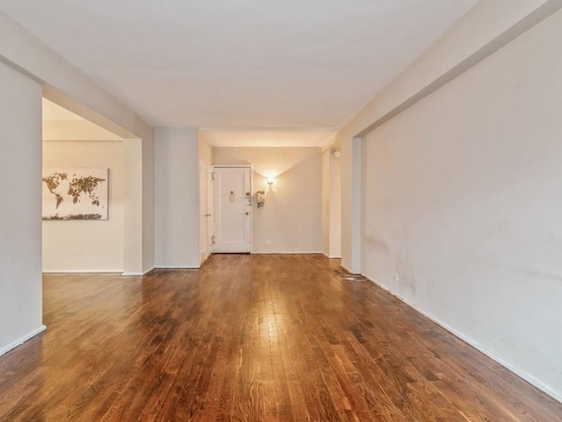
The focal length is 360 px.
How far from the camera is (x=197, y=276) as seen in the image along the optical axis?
19.8ft

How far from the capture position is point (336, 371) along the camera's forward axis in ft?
8.33

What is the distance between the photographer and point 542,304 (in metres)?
2.29

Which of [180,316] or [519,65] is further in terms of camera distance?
[180,316]

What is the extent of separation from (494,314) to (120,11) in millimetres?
3676

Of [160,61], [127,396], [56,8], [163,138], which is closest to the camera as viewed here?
[127,396]

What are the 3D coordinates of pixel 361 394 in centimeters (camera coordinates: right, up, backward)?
(49, -114, -222)

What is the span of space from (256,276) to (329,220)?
2.77m

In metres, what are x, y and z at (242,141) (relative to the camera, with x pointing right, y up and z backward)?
(-0.87, 1.57, -8.17)

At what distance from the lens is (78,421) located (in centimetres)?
194

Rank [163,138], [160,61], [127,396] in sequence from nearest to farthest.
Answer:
[127,396], [160,61], [163,138]

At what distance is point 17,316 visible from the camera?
305 cm

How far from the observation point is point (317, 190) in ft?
29.3

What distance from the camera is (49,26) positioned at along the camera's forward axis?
9.85ft

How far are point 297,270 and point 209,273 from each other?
1.59m

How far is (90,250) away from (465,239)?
602 centimetres

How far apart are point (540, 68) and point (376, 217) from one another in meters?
3.23

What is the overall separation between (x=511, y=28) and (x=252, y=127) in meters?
4.69

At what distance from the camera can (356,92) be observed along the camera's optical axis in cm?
464

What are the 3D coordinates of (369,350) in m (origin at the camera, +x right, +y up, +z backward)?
(0.72, -1.13, -2.91)

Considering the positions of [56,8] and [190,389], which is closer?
[190,389]

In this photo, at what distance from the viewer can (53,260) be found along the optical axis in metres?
6.40

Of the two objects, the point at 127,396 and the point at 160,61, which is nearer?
the point at 127,396
